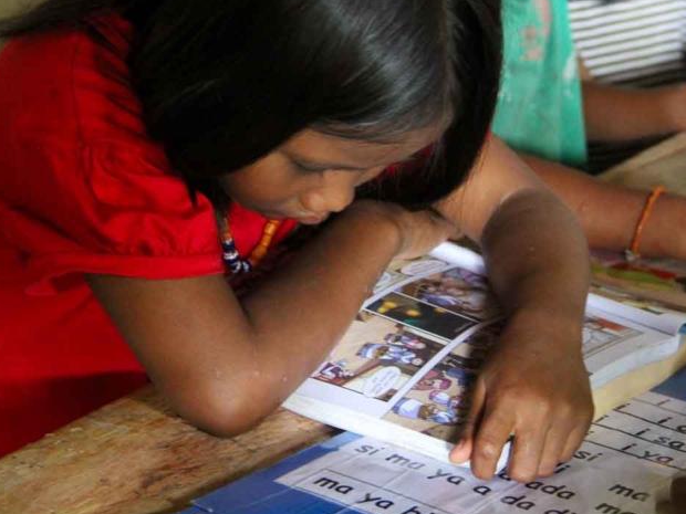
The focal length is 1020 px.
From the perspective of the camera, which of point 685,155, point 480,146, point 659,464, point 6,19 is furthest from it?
point 685,155

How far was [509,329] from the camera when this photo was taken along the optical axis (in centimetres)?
79

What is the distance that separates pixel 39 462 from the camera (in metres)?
0.69

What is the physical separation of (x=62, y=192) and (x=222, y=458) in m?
0.23

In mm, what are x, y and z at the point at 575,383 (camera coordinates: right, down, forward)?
(168, 91, 735)

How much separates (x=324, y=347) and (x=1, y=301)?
347 millimetres

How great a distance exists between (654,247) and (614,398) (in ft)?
1.00

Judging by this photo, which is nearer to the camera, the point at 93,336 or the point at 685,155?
the point at 93,336

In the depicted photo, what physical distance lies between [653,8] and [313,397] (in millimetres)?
1280

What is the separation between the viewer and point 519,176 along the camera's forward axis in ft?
3.25

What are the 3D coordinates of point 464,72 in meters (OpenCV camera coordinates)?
(0.09, -0.14, 0.75)

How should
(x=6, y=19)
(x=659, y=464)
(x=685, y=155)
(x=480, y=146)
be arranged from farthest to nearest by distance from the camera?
(x=685, y=155)
(x=6, y=19)
(x=480, y=146)
(x=659, y=464)

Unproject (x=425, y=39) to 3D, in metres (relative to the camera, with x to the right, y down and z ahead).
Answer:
(0.05, -0.15, 0.68)

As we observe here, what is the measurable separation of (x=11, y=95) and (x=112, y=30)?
10cm

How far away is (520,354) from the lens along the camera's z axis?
75 centimetres

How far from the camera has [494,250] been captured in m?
0.93

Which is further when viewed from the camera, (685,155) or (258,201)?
(685,155)

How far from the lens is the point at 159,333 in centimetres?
74

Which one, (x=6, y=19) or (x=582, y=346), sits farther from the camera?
(x=6, y=19)

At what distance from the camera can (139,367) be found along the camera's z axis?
37.9 inches

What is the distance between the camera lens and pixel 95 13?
0.81 meters

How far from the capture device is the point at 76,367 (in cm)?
96

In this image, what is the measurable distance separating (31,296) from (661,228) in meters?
0.62
